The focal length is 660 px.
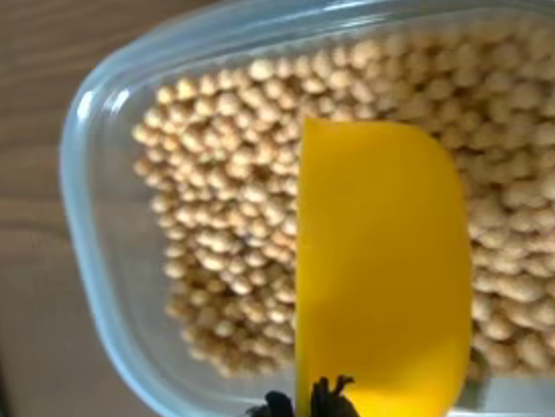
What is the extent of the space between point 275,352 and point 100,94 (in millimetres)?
91

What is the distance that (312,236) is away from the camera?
115 millimetres

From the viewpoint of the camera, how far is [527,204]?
0.159m

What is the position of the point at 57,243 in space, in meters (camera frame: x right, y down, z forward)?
(-0.100, 0.016, 0.302)

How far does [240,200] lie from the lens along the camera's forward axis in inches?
8.22

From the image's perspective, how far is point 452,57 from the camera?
16.2 cm

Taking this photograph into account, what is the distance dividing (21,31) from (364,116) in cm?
17.1

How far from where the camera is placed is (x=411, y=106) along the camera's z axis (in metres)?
0.174

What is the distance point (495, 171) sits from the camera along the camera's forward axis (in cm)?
16.4

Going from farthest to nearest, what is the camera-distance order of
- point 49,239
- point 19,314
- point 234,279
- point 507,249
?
point 19,314 > point 49,239 > point 234,279 > point 507,249

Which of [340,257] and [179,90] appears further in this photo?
[179,90]

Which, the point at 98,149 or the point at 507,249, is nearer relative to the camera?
the point at 507,249

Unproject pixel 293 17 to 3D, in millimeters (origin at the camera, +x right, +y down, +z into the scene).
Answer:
(4, -45, 157)

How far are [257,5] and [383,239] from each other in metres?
0.072

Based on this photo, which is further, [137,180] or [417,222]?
[137,180]

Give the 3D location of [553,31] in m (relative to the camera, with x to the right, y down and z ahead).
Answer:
(0.061, -0.039, 0.145)

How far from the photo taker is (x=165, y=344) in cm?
20.7

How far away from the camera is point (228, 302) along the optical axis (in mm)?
214

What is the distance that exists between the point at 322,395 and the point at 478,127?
97 millimetres

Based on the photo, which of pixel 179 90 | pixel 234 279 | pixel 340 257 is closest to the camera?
pixel 340 257

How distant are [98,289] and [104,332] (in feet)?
0.043

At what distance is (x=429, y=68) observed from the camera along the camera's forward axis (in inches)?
6.60

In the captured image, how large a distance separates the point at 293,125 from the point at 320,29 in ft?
0.121
